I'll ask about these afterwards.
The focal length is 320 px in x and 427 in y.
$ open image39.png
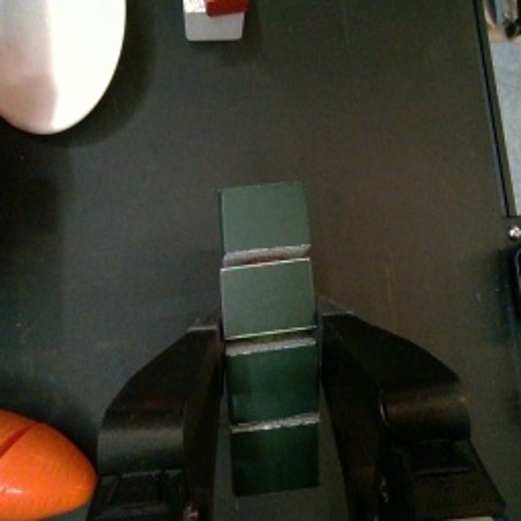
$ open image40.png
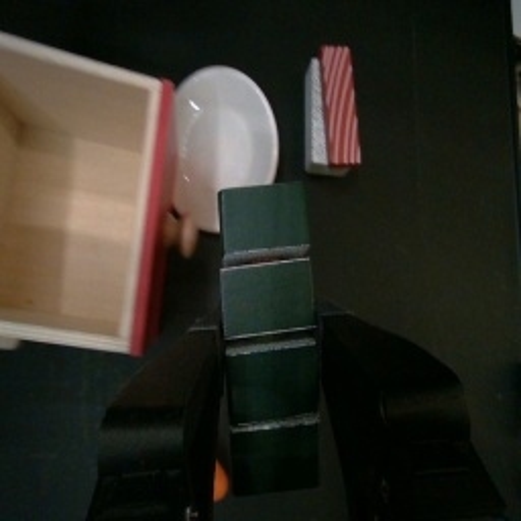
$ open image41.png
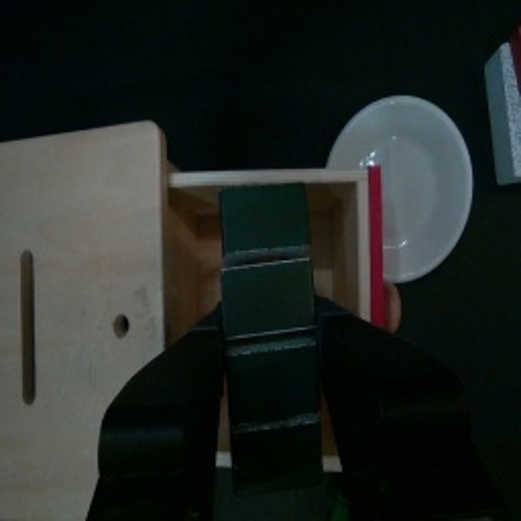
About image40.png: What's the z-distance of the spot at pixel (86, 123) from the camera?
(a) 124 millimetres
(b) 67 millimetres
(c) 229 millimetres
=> (c)
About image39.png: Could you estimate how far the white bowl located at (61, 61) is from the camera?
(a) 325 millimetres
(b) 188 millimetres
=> (b)
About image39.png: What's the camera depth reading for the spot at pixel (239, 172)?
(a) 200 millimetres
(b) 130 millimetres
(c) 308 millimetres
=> (a)
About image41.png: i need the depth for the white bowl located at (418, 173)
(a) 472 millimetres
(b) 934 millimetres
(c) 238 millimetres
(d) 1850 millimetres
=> (c)
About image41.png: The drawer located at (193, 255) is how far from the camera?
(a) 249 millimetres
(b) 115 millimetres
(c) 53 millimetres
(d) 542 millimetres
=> (a)
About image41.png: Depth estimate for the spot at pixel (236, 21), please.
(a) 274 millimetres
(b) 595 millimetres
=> (a)
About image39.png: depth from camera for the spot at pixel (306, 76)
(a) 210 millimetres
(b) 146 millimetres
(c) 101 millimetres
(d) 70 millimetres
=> (a)
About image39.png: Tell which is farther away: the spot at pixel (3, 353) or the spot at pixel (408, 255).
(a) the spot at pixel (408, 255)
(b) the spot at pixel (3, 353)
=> (a)
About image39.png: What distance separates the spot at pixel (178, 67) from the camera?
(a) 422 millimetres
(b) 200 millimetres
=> (b)
